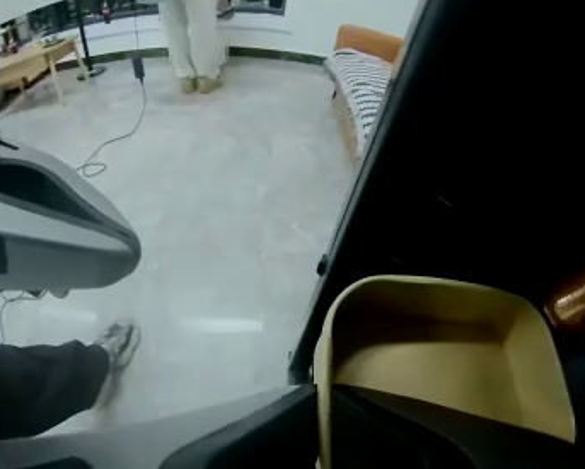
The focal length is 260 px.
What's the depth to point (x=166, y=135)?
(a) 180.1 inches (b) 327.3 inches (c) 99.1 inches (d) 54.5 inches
(d) 54.5 inches
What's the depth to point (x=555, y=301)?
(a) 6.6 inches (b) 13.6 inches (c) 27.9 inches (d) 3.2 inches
(a) 6.6 inches
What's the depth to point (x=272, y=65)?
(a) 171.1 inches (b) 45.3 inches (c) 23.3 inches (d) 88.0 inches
(d) 88.0 inches
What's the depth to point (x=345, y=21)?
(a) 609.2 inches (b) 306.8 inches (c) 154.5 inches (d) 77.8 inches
(d) 77.8 inches
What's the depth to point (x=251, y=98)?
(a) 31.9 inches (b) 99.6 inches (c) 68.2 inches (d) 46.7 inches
(c) 68.2 inches
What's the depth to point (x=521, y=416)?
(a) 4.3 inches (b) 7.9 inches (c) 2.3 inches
(a) 4.3 inches
